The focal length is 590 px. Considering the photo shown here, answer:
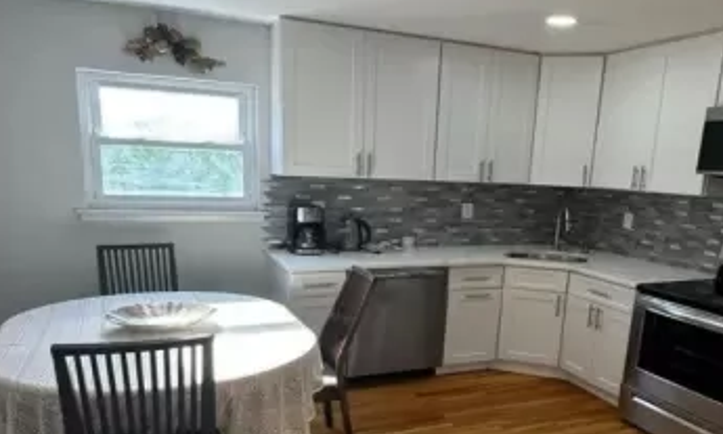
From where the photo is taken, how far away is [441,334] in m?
3.80

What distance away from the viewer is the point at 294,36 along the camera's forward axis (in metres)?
3.69

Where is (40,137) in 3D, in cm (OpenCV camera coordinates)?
(-174, -41, 371)

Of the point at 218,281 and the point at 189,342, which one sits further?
the point at 218,281

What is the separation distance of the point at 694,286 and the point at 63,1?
3.82 meters

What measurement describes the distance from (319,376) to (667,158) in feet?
7.90

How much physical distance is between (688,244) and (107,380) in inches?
132

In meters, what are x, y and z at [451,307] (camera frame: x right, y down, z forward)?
(0.62, 0.61, 3.79)

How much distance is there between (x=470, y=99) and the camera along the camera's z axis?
3.99 meters

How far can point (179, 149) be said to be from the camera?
394 cm

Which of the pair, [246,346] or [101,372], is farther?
[246,346]

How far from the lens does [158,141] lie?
389cm

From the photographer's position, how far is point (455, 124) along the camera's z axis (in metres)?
3.98

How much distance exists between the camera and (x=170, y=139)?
12.8ft

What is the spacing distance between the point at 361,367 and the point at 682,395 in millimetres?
1900

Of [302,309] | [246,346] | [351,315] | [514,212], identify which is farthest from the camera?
[514,212]

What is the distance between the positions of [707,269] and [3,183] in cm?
416

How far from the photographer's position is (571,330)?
3.64 metres

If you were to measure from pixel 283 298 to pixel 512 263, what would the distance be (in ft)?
4.88

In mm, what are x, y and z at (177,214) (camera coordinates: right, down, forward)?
(-1092, 15, 3906)

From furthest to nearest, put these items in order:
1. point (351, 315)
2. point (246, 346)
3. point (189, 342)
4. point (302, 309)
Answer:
point (302, 309)
point (351, 315)
point (246, 346)
point (189, 342)

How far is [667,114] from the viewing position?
333cm

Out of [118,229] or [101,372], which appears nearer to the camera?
[101,372]
